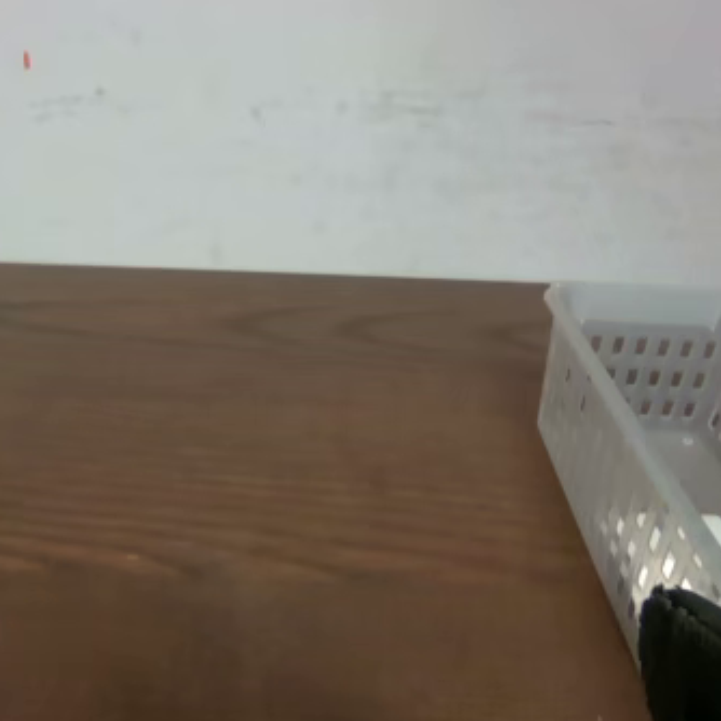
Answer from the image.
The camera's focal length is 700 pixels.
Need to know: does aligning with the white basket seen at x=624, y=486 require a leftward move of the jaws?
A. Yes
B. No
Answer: B
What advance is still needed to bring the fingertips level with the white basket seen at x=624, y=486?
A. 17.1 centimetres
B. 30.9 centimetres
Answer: A
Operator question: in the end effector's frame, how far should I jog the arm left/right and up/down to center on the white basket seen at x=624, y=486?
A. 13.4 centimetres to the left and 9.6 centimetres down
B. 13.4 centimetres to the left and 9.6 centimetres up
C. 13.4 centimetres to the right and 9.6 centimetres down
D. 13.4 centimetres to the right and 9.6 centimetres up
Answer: C
